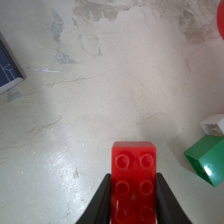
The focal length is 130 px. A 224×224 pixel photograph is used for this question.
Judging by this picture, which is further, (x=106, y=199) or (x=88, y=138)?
(x=88, y=138)

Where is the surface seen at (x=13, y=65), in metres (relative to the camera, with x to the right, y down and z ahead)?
(-0.112, -0.051, 0.170)

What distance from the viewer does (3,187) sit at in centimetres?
16.4

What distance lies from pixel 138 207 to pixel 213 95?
158 millimetres

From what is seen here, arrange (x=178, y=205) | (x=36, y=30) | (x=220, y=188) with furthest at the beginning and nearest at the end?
(x=36, y=30) → (x=220, y=188) → (x=178, y=205)

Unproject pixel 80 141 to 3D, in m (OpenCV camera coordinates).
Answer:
(-0.036, 0.033, 0.161)

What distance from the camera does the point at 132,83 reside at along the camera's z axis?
0.16 m

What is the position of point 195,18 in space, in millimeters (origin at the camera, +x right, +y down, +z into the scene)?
(119, -125, 161)

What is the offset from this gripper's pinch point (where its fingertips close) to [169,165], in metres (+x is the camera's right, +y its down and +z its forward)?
(0.054, 0.012, 0.053)

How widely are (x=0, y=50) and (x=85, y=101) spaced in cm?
10.9

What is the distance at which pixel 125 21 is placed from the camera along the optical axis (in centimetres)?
16.9

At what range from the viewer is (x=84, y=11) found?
17.5 cm

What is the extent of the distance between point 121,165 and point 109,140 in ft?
0.24

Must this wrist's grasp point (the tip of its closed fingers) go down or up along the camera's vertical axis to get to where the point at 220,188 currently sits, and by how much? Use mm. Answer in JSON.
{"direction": "down", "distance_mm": 41}

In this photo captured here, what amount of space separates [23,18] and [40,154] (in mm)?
160

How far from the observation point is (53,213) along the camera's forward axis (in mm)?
157

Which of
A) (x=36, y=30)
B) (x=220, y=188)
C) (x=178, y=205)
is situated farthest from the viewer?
(x=36, y=30)

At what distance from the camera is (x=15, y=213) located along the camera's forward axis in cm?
16.1

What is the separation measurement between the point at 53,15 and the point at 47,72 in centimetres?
7.1

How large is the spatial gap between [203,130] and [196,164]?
1.66 inches

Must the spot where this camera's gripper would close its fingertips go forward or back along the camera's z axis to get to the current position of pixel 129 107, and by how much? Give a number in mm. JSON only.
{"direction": "forward", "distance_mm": 65}

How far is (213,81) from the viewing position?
0.15 metres

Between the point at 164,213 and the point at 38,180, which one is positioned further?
the point at 38,180

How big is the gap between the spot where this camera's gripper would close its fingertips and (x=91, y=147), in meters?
0.08

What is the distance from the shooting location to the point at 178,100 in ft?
0.50

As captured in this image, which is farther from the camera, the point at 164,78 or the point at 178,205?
the point at 164,78

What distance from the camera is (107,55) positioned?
16.7cm
